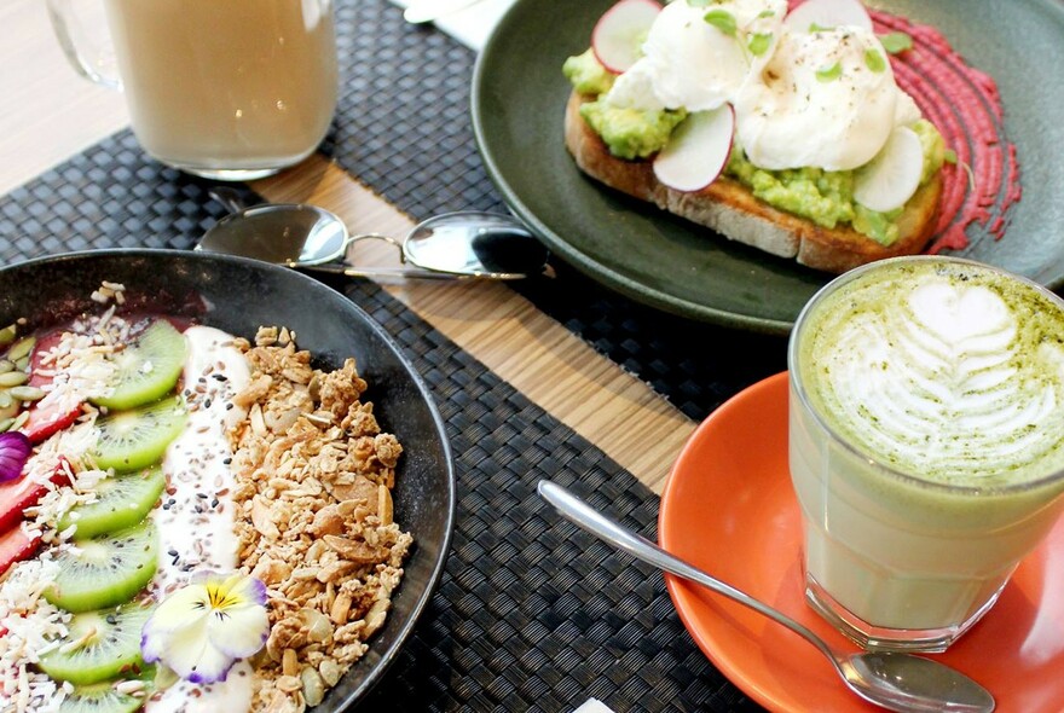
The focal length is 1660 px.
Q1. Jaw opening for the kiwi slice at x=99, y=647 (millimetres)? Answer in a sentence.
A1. The width of the kiwi slice at x=99, y=647 is 33 millimetres.

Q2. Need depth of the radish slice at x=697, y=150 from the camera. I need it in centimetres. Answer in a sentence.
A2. The distance from the camera to the radish slice at x=697, y=150 is 61.8 centimetres.

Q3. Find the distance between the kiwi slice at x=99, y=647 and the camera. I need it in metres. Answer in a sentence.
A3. The depth of the kiwi slice at x=99, y=647 is 0.473 metres.

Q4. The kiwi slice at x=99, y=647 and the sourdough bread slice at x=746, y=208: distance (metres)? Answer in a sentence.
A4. A string stretched from the kiwi slice at x=99, y=647 to the sourdough bread slice at x=746, y=208 would measure 0.278 metres.

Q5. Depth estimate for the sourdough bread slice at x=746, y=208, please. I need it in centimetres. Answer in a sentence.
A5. Looking through the camera, the sourdough bread slice at x=746, y=208 is about 60.7 centimetres away.

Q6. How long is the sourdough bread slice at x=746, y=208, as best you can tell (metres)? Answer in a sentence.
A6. The physical length of the sourdough bread slice at x=746, y=208 comes to roughly 0.133 metres.

